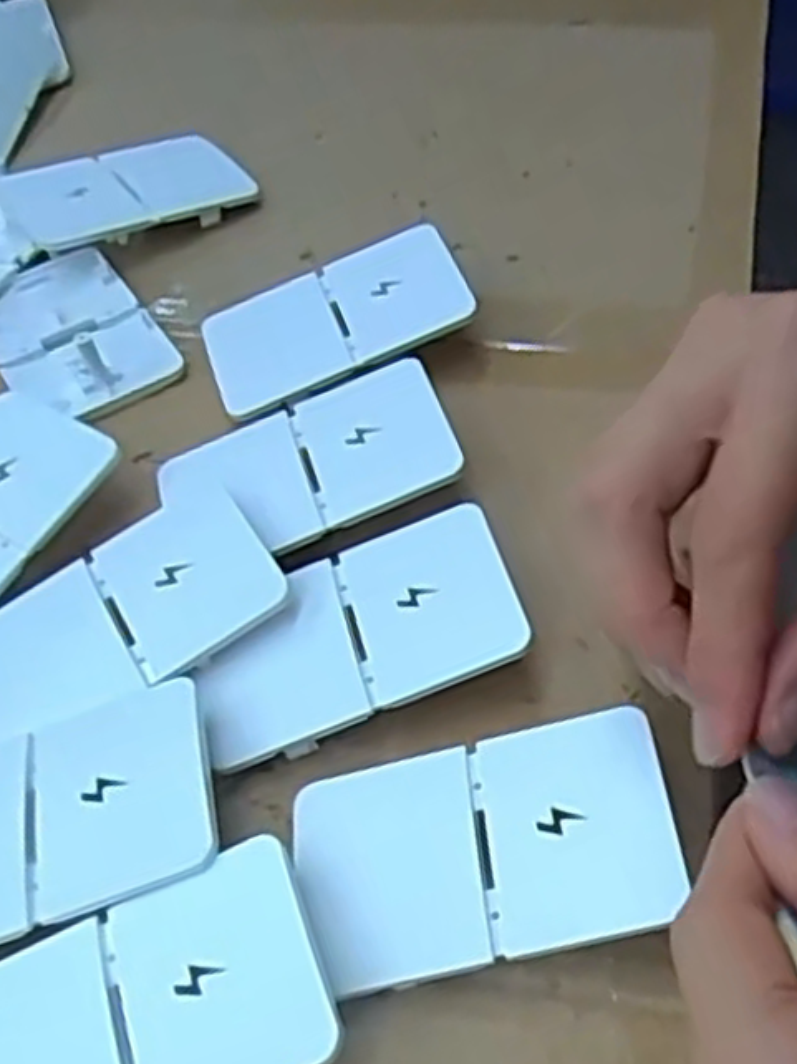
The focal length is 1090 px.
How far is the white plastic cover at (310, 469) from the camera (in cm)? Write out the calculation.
Edge pixels: (160, 499), (431, 383)
True size ≈ 8.6 cm
Size in pixels = √((431 − 160)² + (499 − 383)²) = 295 px
Depth = focal length × true size / size in pixels = 1090 × 8.6 / 295 = 31.8 cm
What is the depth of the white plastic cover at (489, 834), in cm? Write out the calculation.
Edge pixels: (301, 897), (673, 812)
True size ≈ 8.6 cm
Size in pixels = √((673 − 301)² + (897 − 812)²) = 382 px
Depth = focal length × true size / size in pixels = 1090 × 8.6 / 382 = 24.5 cm
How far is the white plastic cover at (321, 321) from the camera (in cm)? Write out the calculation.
Edge pixels: (214, 375), (460, 267)
True size ≈ 8.8 cm
Size in pixels = √((460 − 214)² + (375 − 267)²) = 269 px
Depth = focal length × true size / size in pixels = 1090 × 8.8 / 269 = 35.7 cm
